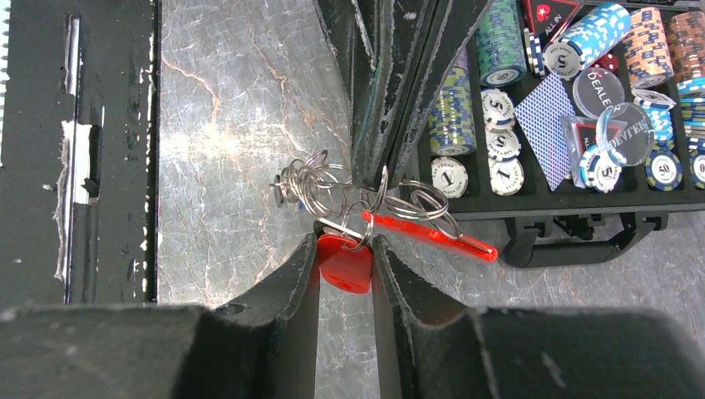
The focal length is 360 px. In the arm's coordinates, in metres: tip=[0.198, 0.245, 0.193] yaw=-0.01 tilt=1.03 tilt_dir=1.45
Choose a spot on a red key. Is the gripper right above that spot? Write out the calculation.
Red key: at (346, 268)
Going straight down, the gripper lands at: (346, 241)
Error right in the picture ≈ -0.003 m
Error up in the picture ≈ -0.010 m
Picture right, in the arm's axes = (cos(yaw), sin(yaw)) = (cos(-0.01), sin(-0.01)) = (1.000, -0.010)
Picture up, in the arm's axes = (-sin(yaw), cos(yaw)) = (0.010, 1.000)
Move = error right × picture right + error up × picture up = -0.003 × (1.000, -0.010) + (-0.010) × (0.010, 1.000) = (-0.003, -0.010) m
New position = tip + move = (0.198, 0.245) + (-0.003, -0.010) = (0.195, 0.235) m
Distance to move = √((-0.003)² + (-0.010)²) = 0.010 m
Lined up (within 0.02 m)? 0.010 < 0.02, so yes
